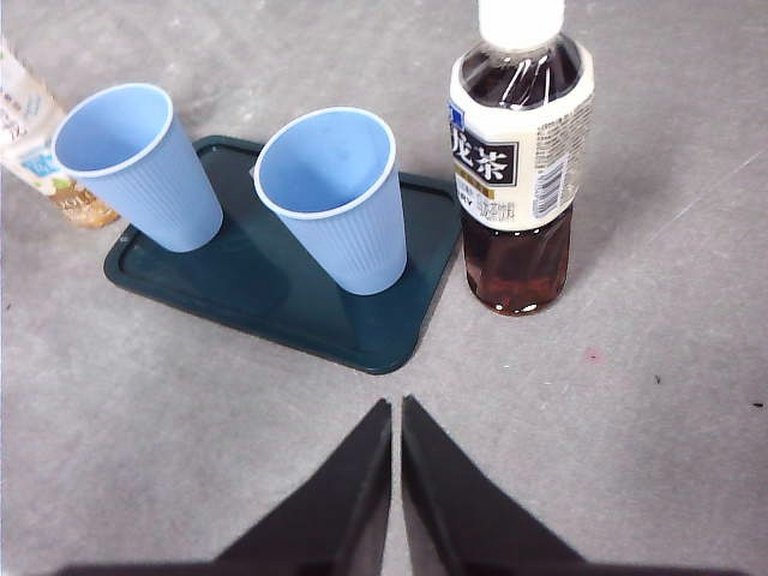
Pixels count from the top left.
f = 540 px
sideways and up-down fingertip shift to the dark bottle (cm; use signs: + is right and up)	5, 4
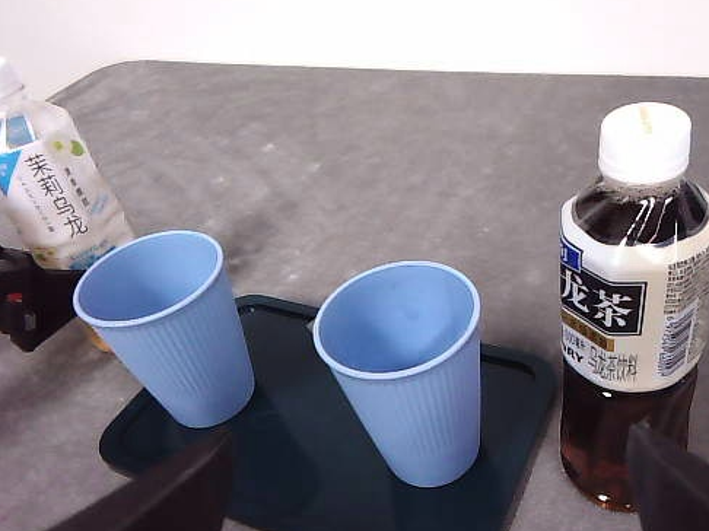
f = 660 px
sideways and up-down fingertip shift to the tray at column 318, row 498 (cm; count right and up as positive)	-6, -17
